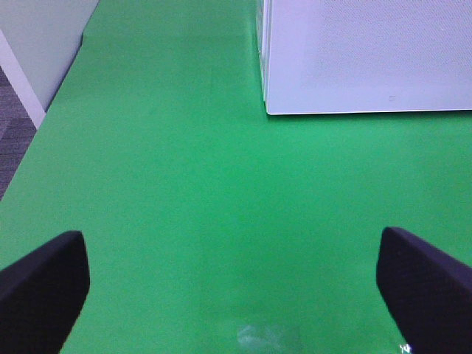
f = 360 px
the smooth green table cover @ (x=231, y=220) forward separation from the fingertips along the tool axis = 11.0in
